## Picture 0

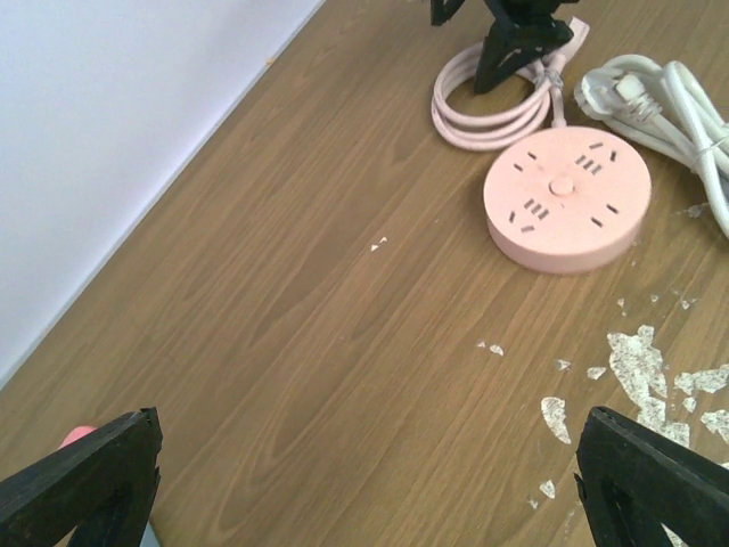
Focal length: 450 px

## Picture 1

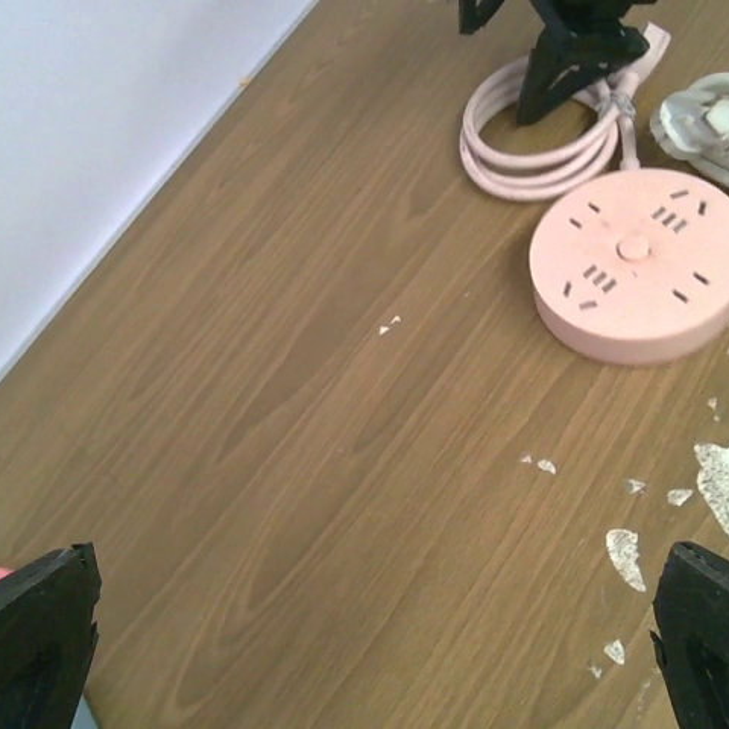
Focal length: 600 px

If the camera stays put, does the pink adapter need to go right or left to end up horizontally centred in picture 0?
left

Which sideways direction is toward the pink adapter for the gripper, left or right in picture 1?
right

